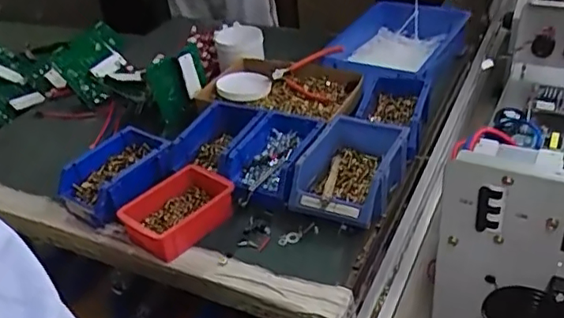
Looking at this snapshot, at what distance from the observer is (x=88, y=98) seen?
3.836ft

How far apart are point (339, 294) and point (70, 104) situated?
75.2 centimetres

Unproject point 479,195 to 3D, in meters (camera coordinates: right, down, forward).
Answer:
(0.175, 0.032, 0.514)

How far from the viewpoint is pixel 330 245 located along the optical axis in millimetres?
807

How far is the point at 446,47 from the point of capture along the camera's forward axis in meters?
1.171

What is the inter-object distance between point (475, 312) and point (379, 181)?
0.232 m

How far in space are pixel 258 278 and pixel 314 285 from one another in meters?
0.075

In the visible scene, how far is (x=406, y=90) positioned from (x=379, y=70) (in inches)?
2.55

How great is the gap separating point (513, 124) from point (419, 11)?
61.1 cm

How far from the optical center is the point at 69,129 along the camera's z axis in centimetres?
118.9

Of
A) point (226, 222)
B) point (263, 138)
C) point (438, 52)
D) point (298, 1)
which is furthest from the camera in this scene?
point (298, 1)

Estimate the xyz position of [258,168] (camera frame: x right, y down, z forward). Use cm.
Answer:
(-3.6, 1.4, 90.0)

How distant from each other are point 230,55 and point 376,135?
39.6cm

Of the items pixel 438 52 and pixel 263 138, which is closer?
pixel 263 138

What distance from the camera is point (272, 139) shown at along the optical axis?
3.133 ft

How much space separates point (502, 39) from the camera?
122.3 cm

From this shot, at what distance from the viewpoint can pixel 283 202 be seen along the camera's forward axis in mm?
846

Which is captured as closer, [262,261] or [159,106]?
[262,261]

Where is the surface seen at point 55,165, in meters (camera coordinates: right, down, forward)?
(-0.465, 0.014, 1.197)

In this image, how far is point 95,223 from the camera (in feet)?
2.788

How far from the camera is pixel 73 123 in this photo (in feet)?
3.862

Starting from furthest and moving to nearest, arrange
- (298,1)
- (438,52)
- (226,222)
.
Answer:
(298,1), (438,52), (226,222)

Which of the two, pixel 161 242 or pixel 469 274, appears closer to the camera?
pixel 469 274
